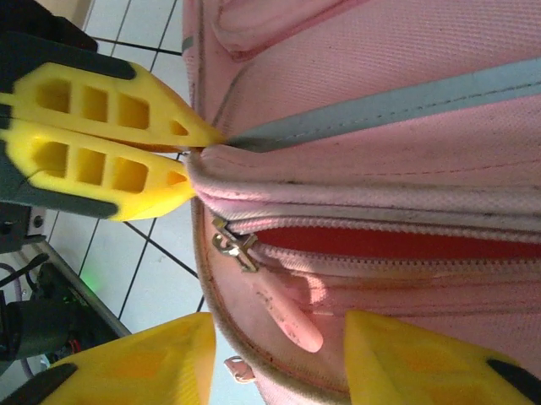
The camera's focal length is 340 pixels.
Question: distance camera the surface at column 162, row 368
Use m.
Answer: approx. 0.063 meters

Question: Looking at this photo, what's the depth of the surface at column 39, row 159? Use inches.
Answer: approx. 4.2 inches

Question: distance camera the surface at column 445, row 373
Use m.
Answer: approx. 0.060 meters

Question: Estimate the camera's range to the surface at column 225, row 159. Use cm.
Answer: approx. 10.7 centimeters

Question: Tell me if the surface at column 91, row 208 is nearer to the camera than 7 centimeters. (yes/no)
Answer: no

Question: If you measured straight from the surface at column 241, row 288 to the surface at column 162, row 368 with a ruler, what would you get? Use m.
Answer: approx. 0.051 meters

